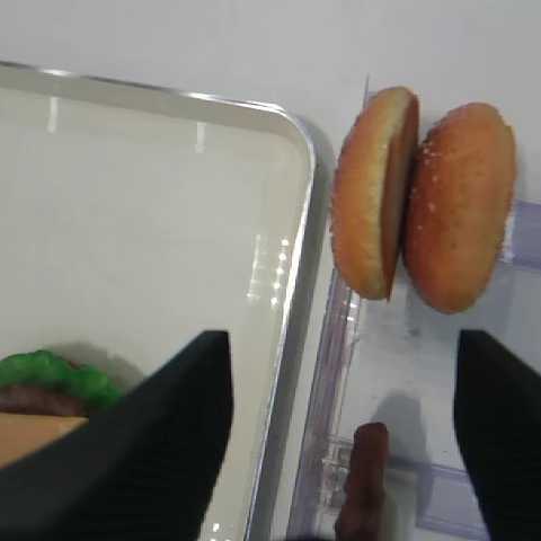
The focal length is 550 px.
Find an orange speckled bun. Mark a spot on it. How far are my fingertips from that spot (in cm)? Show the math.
Where the fingertips would meet: at (342, 366), depth: about 12.2 cm
Orange speckled bun: at (466, 171), depth: about 20.5 cm
Ahead = object depth - fingertip depth = 20.5 - 12.2 = 8.3 cm
Right of the fingertips: about 4.6 cm
Down from the fingertips: about -5.6 cm
Straight-line distance = sqrt(ahead^2 + right^2 + down^2) = sqrt(8.3^2 + 4.6^2 + (-5.6)^2) = 11.0 cm
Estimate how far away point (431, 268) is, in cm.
21.6
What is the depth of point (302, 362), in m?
0.303
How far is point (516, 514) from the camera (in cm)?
8.5
